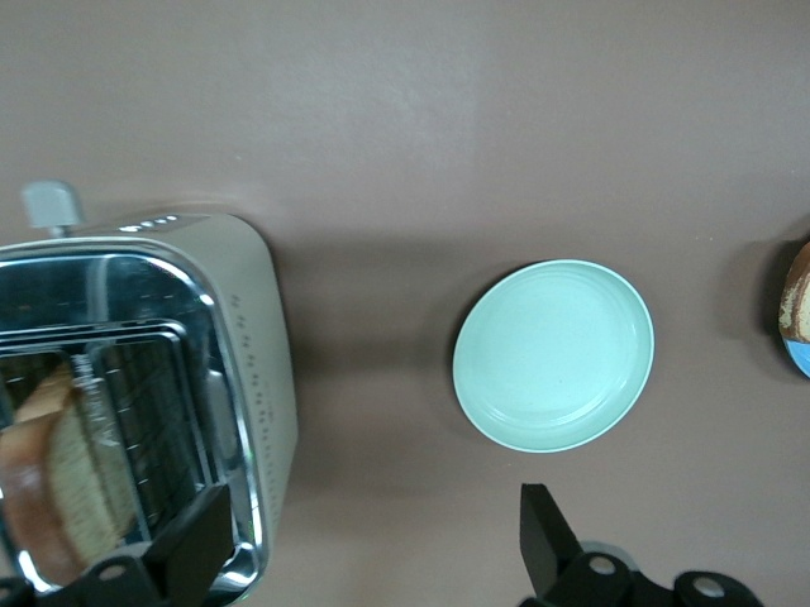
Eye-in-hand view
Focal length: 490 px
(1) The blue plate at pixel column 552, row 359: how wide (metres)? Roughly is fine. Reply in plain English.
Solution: I'd say 0.20 m.
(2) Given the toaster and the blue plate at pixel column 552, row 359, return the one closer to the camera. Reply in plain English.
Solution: Pretty sure it's the toaster.
